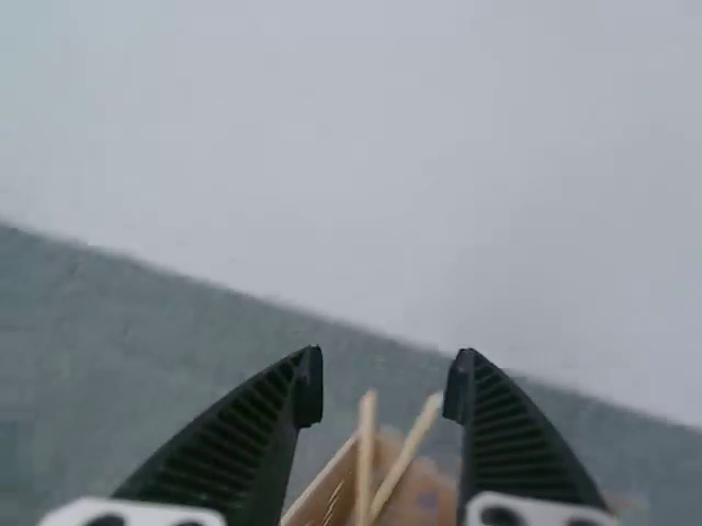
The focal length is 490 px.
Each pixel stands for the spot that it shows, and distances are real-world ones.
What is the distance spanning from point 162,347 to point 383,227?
0.712 ft

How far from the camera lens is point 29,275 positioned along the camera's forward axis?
0.465 metres

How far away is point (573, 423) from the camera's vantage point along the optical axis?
0.437m

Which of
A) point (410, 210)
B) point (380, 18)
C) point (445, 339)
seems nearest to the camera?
point (380, 18)

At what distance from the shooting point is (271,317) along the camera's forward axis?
47.8 cm

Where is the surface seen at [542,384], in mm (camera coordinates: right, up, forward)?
(169, -113, 466)

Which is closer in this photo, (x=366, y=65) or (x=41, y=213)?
(x=366, y=65)

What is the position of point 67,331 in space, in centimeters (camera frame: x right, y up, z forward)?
(-25.2, -5.8, 42.3)

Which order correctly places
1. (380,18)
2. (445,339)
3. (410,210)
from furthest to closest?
(445,339), (410,210), (380,18)

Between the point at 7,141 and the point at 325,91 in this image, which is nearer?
the point at 325,91

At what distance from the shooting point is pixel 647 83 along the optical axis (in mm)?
324

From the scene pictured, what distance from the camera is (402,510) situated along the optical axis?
0.223 metres

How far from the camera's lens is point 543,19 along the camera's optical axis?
31.5cm

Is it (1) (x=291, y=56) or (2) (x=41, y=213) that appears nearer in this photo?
(1) (x=291, y=56)

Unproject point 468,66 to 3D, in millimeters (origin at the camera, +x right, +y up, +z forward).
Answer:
(73, 135, 340)

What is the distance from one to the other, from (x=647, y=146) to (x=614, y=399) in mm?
247

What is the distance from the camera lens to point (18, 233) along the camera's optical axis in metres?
0.507

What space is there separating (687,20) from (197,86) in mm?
340

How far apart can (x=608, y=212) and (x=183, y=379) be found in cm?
36.3

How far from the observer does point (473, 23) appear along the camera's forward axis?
0.325m

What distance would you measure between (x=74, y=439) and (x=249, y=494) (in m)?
0.342

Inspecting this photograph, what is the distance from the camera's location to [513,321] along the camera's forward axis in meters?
0.470

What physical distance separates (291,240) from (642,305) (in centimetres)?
31.5
